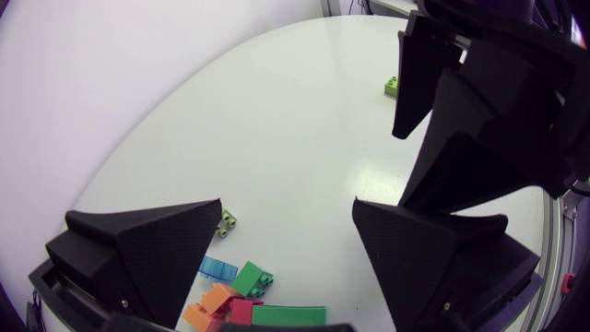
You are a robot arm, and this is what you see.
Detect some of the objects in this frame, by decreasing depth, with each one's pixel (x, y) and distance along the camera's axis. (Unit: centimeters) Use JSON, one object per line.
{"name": "lime green toy brick", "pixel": [391, 87], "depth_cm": 30.1}
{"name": "lime green toy brick", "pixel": [228, 221], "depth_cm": 22.4}
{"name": "translucent blue toy brick", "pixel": [216, 270], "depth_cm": 17.2}
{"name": "lime green toy brick", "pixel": [251, 280], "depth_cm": 16.0}
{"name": "orange toy brick", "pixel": [217, 299], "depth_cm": 15.1}
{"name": "red toy brick", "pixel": [241, 309], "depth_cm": 14.2}
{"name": "green toy brick", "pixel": [273, 315], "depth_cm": 13.4}

